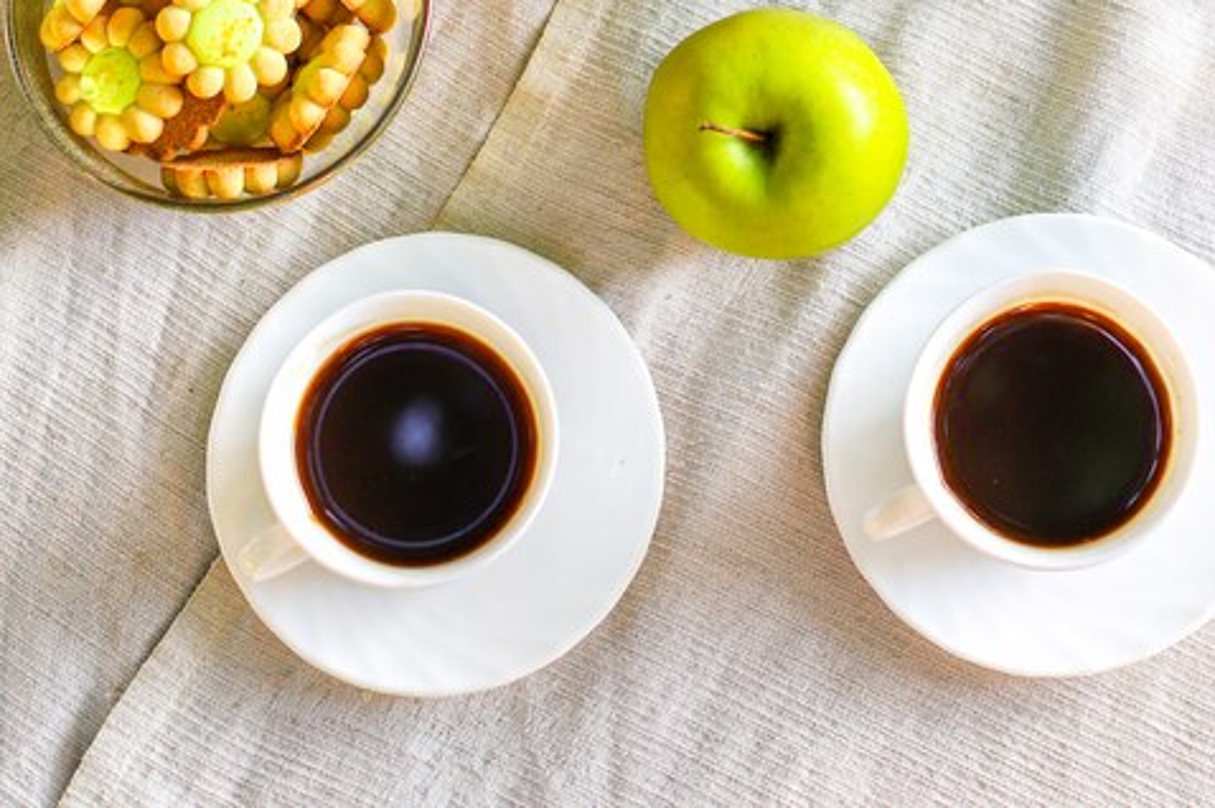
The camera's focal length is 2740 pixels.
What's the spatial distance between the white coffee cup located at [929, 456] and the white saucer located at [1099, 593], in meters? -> The distance is about 0.071 m.
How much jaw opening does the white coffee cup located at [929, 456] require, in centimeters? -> Roughly 8.7 cm.
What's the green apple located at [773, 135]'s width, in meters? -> Somewhere near 0.076 m.
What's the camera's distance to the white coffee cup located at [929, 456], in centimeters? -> About 80.2 cm.
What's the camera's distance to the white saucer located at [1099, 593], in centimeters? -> Roughly 82.4 cm from the viewpoint.
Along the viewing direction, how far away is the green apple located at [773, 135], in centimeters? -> That's 79.5 cm.
